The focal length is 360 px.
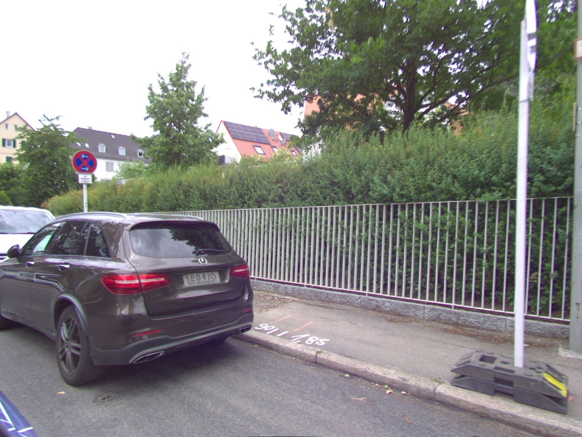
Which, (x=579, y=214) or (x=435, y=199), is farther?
(x=435, y=199)

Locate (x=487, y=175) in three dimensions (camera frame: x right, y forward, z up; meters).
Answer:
(2.56, 4.79, 0.54)

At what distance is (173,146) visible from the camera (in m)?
17.1

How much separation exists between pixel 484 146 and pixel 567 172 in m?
1.03

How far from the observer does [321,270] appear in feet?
23.0

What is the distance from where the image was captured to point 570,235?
4395 mm

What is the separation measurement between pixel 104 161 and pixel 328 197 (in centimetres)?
6253

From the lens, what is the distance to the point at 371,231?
602cm

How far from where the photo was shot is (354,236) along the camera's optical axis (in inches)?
249

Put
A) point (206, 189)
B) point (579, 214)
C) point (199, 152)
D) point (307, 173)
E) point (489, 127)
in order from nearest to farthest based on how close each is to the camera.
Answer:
point (579, 214) → point (489, 127) → point (307, 173) → point (206, 189) → point (199, 152)

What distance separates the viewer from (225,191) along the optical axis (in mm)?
8296

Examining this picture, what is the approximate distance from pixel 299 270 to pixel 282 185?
167 cm

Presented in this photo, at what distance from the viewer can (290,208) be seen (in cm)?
694

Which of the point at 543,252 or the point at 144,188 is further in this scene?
the point at 144,188

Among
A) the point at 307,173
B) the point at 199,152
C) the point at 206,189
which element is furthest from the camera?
the point at 199,152

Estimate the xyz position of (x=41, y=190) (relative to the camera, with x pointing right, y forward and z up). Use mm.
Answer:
(-25850, 37074, 2834)

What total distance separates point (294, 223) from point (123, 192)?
295 inches

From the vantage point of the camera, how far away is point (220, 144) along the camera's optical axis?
710 inches

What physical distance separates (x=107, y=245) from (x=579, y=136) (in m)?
5.28

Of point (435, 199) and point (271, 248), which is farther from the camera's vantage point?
point (271, 248)

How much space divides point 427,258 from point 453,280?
93 centimetres

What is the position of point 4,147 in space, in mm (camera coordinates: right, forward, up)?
(-50357, 62706, 12131)

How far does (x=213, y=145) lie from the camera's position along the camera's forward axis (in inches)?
684
